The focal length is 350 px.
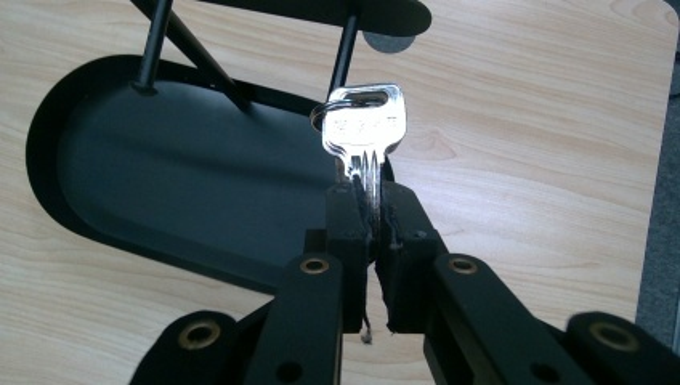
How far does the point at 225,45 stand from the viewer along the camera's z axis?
31.2cm

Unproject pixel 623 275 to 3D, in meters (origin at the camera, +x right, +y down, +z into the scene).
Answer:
(0.231, 0.068, 0.282)

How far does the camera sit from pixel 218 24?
0.314 metres

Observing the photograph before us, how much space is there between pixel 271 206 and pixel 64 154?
0.616 ft

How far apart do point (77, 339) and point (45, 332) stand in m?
0.027

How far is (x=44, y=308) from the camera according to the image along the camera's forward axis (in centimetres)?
28.7

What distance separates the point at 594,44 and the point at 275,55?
284mm

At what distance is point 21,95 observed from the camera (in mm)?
310

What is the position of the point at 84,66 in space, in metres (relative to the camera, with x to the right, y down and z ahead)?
(-0.212, -0.104, 0.287)

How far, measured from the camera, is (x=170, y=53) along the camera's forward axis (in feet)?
1.000

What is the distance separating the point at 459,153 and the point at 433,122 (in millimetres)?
34

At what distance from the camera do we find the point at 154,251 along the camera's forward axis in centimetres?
28.9

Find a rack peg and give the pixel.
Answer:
[345, 52]

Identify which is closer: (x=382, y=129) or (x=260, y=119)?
(x=382, y=129)

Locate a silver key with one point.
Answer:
(364, 133)

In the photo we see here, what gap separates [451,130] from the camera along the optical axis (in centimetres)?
29.9

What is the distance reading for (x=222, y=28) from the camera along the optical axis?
31.4cm

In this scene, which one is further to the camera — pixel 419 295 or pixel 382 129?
pixel 382 129

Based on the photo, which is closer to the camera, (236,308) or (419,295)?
(419,295)
